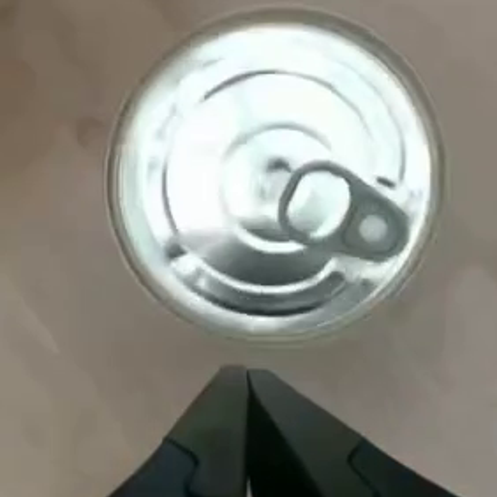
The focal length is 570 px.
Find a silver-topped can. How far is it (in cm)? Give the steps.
Position in the image: (274, 154)
Opposite edges: (108, 174), (441, 174)
Span in pixels = 441 - 108 = 333 px
Real span ~ 10.9 cm
Distance = focal length * real span / span in pixels = 570 * 10.9 / 333 = 18.7 cm
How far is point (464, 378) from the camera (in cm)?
18.4
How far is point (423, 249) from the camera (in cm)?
18.4
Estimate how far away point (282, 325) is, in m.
0.186
